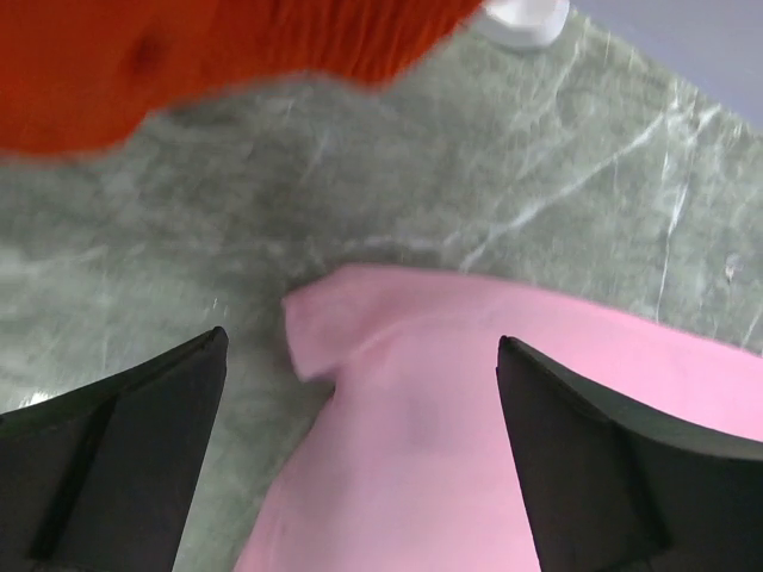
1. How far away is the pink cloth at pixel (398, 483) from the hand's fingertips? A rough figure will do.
13 centimeters
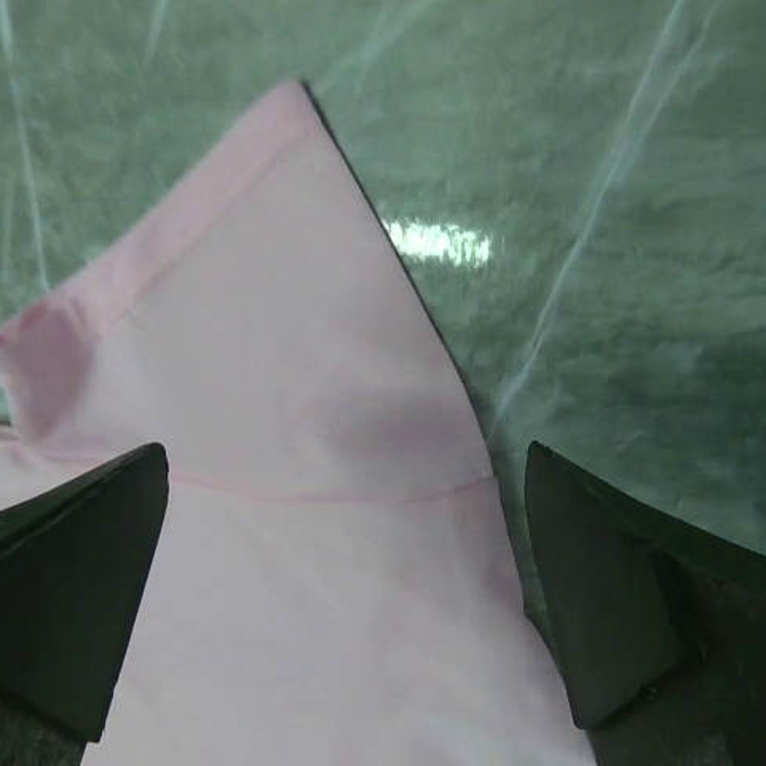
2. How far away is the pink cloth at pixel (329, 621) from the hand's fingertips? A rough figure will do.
10 centimeters
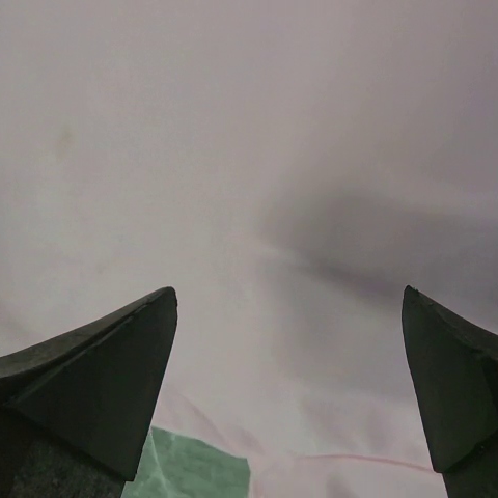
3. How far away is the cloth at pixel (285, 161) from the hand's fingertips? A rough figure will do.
6 centimeters
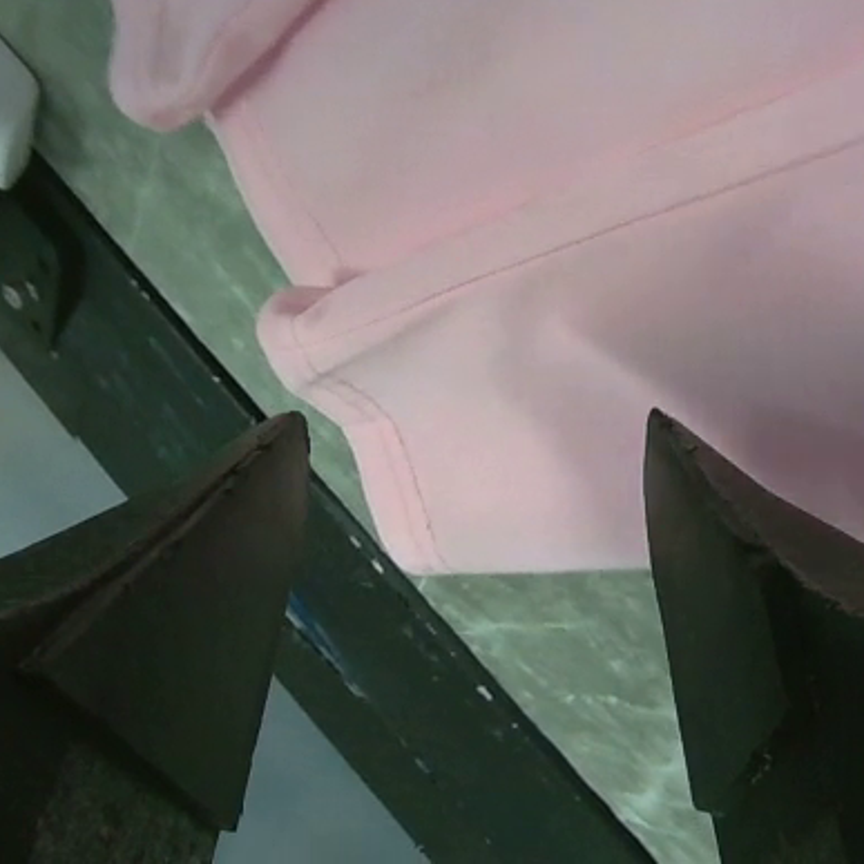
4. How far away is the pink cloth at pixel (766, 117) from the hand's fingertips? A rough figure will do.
7 centimeters
